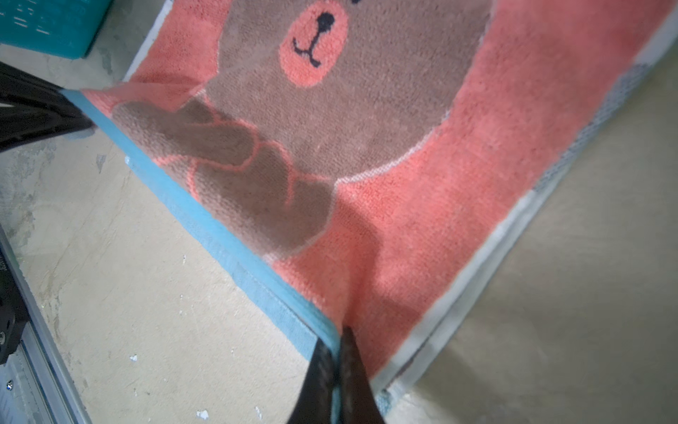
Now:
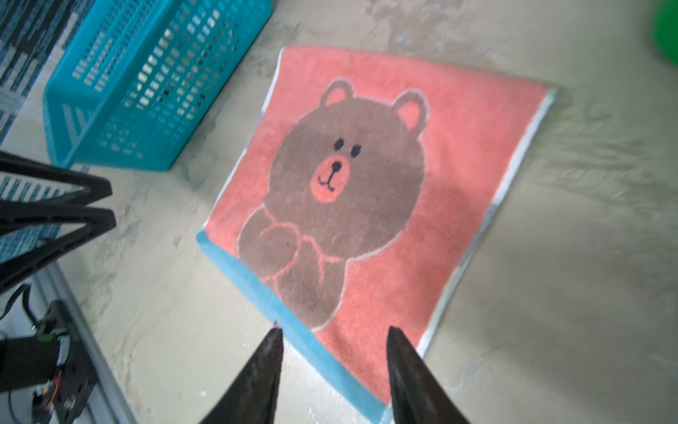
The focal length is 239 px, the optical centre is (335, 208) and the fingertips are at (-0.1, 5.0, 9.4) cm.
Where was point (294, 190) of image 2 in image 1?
[252, 64]
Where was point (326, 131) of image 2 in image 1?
out of view
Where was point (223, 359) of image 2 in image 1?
[155, 324]
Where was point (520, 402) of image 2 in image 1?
out of view
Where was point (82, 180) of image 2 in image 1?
out of view
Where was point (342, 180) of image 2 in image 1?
[334, 46]
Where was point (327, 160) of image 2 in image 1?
[309, 10]
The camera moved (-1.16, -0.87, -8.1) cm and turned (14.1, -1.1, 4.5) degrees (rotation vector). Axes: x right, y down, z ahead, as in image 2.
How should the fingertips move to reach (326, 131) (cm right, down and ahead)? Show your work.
Same point in image 1: out of view, so can't triangulate
Depth by eye: about 24.6 cm
Right of the camera: about -0.9 cm
Down from the camera: about -7.4 cm
Offset = (right, down, depth) - fingertips = (-0.9, -7.4, 24.6) - (-0.1, 5.0, 9.4) = (-0.8, -12.4, 15.2) cm
Would closing now pinch that exact spot? no
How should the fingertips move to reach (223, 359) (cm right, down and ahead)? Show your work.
Same point in image 1: (155, 324)
Lens distortion: small
Without the rotation = (155, 324) rotated by (-14.1, 1.1, -4.5) degrees = (144, 423)
Disparity in x = 144 - 223 = -79 px
Pixels from centre = 144 - 335 = -191 px
Depth = (focal length * move right - pixels from centre * move ahead) / disparity = (239 * (-1.16) - (-191) * (-8.1)) / (-79) = (-277.24 - 1547.1) / (-79) = -1824.34 / (-79) = 23.1 cm
Right of the camera: about -10.8 cm
Down from the camera: about 13.6 cm
Offset = (right, down, depth) - fingertips = (-10.8, 13.6, 23.1) - (-0.1, 5.0, 9.4) = (-10.7, 8.6, 13.7) cm
Would closing now pinch that exact spot? no
